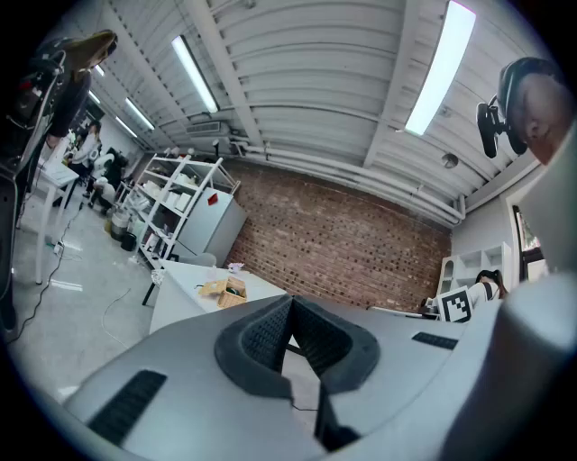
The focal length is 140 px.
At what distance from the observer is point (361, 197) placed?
2.030 metres

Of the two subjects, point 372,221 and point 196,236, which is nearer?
point 196,236

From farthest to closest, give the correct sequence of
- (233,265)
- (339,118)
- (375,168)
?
(375,168), (339,118), (233,265)

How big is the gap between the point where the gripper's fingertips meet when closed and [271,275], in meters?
1.856

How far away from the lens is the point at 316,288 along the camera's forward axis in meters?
1.718

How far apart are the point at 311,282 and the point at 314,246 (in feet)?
1.639

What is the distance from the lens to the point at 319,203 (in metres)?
2.086

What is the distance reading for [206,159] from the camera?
1858mm

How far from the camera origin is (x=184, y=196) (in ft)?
5.668

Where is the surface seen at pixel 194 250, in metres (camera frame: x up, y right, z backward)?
(-0.264, -1.180, -1.452)

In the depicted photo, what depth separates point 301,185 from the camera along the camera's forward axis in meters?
2.238

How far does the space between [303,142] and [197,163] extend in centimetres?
180.5

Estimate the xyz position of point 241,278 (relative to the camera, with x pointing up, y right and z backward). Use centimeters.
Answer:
(-49.2, -49.4, -126.4)

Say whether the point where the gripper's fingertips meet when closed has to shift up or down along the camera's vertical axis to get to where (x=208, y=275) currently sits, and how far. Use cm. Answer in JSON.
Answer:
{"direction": "down", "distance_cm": 27.3}

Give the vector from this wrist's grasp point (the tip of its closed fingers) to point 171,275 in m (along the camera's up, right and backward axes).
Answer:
(-0.198, -0.660, -0.475)

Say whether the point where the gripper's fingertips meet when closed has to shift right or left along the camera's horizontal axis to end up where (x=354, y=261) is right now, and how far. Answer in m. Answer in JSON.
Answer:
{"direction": "right", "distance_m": 0.874}

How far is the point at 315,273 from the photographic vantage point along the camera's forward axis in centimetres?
178.3

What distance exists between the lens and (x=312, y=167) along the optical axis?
200.4 cm

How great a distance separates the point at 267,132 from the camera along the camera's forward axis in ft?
7.040

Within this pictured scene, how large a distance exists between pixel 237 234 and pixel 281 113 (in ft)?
6.512

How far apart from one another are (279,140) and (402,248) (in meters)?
2.750

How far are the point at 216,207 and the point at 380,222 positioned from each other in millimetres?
2327

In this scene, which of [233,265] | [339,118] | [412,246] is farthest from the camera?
[412,246]

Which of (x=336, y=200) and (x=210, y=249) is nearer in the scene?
(x=210, y=249)

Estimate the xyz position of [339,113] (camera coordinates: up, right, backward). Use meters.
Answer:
(1.482, 0.619, -1.380)

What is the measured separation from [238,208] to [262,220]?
0.447 meters

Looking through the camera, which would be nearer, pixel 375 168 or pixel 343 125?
pixel 343 125
